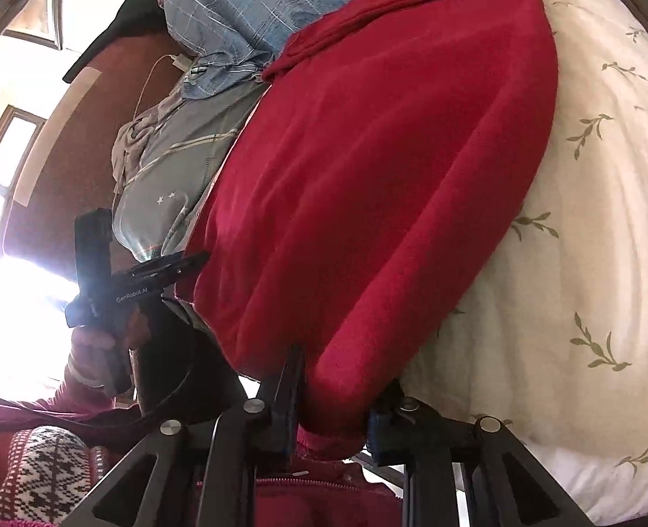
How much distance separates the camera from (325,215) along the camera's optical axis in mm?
129

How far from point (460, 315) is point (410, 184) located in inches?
2.25

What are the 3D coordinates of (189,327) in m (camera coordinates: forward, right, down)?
(0.338, -0.183, 0.084)

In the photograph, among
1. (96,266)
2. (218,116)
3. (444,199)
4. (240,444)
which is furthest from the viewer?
(218,116)

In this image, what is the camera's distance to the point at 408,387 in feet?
0.319

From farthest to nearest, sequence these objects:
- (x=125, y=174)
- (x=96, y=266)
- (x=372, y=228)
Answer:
(x=125, y=174) > (x=96, y=266) > (x=372, y=228)

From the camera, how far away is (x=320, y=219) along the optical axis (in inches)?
5.11

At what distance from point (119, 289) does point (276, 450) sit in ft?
0.752

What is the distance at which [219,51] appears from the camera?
0.463 meters

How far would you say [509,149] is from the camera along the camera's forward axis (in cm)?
7.6

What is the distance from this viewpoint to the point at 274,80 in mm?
336

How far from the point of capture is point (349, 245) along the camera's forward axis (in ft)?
0.404

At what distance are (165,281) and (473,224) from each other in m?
0.250

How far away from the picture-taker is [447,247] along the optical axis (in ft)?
0.283

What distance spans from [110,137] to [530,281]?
884mm

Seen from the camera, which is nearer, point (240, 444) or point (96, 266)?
point (240, 444)

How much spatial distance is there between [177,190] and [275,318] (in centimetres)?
40.2

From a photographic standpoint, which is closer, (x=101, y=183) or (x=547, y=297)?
(x=547, y=297)

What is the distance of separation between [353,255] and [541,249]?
79 mm

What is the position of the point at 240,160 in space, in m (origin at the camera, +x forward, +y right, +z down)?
(0.279, -0.090, -0.113)

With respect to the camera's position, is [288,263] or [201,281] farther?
[201,281]

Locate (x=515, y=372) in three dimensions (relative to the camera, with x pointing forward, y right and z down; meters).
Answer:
(0.069, 0.063, 0.034)

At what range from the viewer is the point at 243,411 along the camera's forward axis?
7.2cm
